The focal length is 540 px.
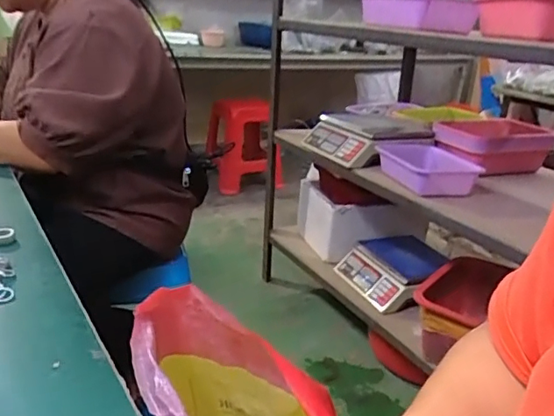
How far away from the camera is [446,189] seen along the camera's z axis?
122.6 cm

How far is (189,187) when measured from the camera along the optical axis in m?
1.092

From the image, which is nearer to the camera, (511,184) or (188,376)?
(188,376)

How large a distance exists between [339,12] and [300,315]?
5.239ft

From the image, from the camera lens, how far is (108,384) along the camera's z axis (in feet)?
1.303

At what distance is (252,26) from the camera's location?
8.280ft

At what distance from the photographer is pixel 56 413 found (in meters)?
0.369

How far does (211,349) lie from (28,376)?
0.309m

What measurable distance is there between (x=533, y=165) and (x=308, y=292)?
0.847m

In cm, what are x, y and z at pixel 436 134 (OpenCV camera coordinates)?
(43.0, -19.9, 145.4)

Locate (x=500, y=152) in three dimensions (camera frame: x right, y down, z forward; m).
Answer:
(0.581, -0.143, 1.395)

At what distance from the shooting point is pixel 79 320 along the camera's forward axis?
1.532 feet

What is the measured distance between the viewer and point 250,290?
6.164ft

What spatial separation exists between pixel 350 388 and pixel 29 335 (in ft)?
3.867

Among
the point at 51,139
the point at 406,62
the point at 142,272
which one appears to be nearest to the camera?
the point at 51,139

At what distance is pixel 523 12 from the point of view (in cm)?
104.7

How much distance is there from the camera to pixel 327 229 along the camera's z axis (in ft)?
5.707

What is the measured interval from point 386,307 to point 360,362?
213mm

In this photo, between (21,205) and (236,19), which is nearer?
(21,205)

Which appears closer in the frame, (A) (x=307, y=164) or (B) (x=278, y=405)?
(B) (x=278, y=405)

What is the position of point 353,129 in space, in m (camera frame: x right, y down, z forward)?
(0.210, -0.217, 1.475)

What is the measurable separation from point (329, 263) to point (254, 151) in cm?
119.4

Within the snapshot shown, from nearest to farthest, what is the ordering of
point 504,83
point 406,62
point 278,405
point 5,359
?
point 5,359 → point 278,405 → point 406,62 → point 504,83
